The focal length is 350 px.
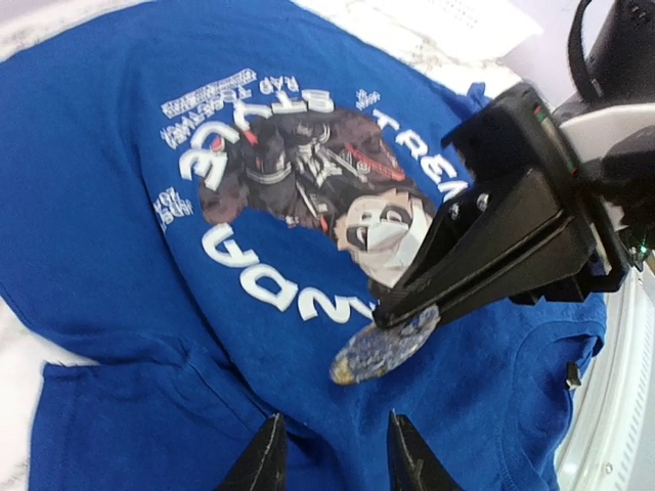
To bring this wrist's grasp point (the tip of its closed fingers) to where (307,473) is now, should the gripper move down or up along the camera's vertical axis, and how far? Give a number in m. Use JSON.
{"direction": "down", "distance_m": 0.048}

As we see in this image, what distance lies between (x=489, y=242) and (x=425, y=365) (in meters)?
0.098

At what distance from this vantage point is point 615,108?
0.085 meters

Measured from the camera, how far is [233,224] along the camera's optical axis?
7.47 inches

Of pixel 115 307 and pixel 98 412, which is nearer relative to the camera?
pixel 98 412

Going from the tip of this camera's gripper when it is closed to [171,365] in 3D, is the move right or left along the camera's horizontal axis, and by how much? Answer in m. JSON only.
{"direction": "left", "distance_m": 0.076}

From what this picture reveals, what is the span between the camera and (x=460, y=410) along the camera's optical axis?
0.562 feet

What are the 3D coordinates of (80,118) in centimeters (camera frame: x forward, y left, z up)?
(19.2, 18.5, 9.8)

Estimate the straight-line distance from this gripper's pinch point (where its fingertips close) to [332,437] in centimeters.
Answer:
5.6

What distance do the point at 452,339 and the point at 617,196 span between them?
129 millimetres

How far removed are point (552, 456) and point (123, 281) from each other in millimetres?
267

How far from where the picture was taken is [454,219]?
0.152 metres

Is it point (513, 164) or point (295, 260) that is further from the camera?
point (295, 260)

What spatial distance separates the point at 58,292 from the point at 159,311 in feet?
0.191

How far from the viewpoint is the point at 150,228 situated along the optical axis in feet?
0.568

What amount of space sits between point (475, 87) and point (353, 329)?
38.7 centimetres

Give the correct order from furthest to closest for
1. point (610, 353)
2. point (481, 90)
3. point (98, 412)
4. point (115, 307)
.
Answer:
point (481, 90) → point (610, 353) → point (115, 307) → point (98, 412)

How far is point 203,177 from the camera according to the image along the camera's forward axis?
20.0 cm

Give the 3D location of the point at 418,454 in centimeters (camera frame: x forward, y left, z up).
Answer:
(6.8, -1.9, -4.6)

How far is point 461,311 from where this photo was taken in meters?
0.114

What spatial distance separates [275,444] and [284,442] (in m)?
0.011

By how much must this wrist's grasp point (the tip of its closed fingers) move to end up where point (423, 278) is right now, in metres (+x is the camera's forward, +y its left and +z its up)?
(0.024, -0.030, 0.044)

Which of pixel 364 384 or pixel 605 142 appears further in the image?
pixel 364 384

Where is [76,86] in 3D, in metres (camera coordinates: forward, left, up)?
(0.205, 0.210, 0.135)

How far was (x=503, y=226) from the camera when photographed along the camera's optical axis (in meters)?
0.108

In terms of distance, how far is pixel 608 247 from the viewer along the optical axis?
4.58 inches

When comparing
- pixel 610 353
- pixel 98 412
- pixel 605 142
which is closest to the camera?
pixel 605 142
